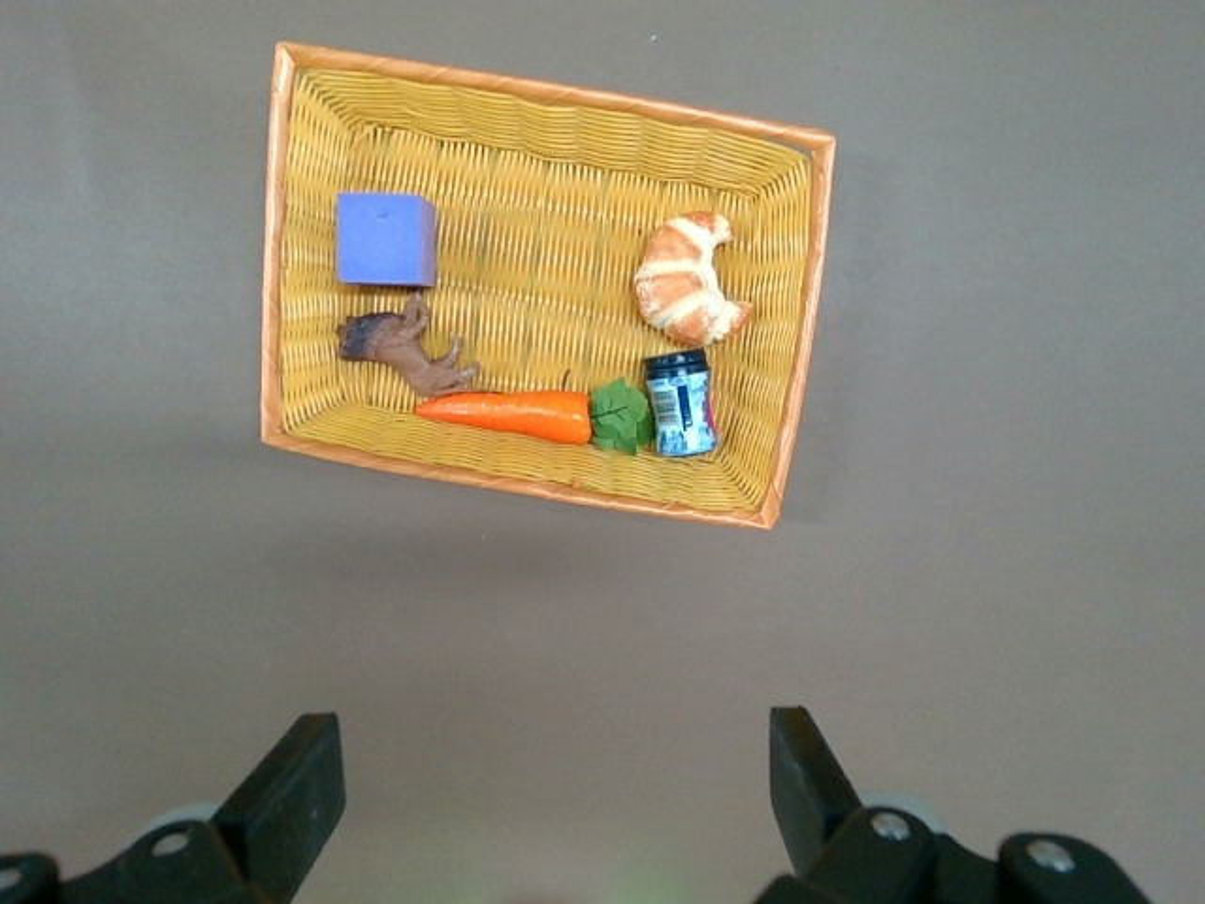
The span of the yellow basket at (550, 179) from edge to edge is 396 mm.
The camera sees the yellow basket at (550, 179) at a depth of 569 mm.
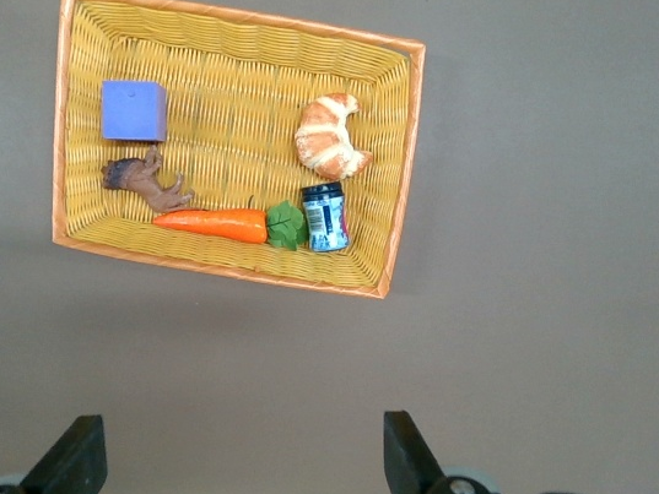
The camera sees the yellow basket at (238, 72) at a depth of 572 mm.
